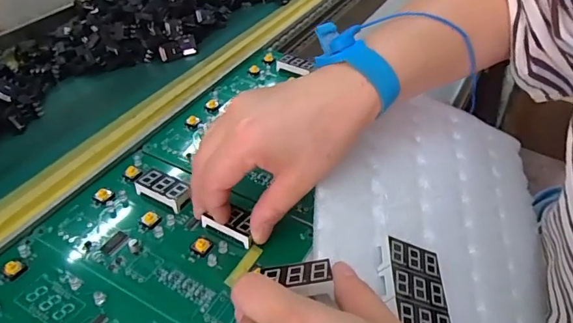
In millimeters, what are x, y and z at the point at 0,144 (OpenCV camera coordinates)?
(-225, -13, 350)

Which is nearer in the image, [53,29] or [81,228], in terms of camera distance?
[81,228]

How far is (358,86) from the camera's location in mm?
272

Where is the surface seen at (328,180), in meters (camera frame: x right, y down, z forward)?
(0.027, 0.012, 0.285)

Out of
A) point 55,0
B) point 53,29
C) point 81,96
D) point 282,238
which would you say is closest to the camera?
point 282,238

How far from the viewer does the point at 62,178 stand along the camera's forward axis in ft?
1.060

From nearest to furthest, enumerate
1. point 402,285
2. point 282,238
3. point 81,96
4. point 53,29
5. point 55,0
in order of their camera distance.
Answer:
point 402,285 < point 282,238 < point 81,96 < point 53,29 < point 55,0

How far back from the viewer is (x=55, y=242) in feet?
0.968

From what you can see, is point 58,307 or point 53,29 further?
point 53,29

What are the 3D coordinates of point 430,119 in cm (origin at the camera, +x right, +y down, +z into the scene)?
(11.9, -3.5, 36.5)

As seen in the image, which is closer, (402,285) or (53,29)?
(402,285)

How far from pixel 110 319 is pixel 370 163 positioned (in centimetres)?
19.2

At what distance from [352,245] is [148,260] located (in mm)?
131

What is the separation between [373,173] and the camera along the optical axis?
30.8cm

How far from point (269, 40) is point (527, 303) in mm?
355

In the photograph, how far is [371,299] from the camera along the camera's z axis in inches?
8.21

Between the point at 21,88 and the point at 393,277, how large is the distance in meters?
0.344

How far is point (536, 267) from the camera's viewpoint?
333 mm

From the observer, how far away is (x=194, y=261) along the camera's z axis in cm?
28.7

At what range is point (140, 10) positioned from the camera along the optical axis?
1.498 feet

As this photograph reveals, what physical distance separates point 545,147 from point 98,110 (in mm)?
633

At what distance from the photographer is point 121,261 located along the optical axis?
0.931 ft

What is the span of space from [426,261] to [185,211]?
0.544 feet
